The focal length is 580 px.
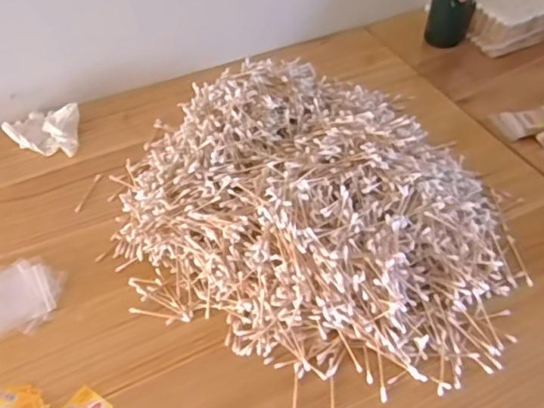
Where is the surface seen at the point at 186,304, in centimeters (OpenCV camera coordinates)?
(-10.4, 12.2, 70.8)

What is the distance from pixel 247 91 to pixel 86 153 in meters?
0.283

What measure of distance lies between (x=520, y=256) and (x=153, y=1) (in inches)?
35.42

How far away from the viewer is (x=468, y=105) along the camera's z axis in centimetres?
116.5

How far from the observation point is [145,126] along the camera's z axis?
96.5 cm

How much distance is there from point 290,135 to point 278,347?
1.008 feet

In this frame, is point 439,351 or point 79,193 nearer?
point 439,351

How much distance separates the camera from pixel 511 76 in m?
1.099

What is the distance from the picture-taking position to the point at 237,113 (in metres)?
0.811

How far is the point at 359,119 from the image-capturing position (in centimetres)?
79.4

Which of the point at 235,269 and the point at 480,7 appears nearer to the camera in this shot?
the point at 235,269

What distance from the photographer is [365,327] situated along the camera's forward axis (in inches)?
26.17

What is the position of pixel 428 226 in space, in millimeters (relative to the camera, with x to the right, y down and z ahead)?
(188, 27, 715)

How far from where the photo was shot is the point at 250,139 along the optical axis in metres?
0.796

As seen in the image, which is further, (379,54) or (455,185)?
(379,54)

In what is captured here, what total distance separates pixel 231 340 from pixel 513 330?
0.324 meters

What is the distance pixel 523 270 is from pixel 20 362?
2.026 ft

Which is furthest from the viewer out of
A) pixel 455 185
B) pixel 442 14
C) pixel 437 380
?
pixel 442 14

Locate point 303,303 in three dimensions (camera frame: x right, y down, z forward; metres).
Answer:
(0.035, 0.113, 0.664)

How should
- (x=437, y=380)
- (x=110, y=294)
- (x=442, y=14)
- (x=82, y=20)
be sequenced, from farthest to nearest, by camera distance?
(x=82, y=20), (x=442, y=14), (x=110, y=294), (x=437, y=380)

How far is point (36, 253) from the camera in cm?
77.1

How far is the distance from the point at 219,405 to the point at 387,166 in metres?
0.353

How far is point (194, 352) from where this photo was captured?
26.28 inches
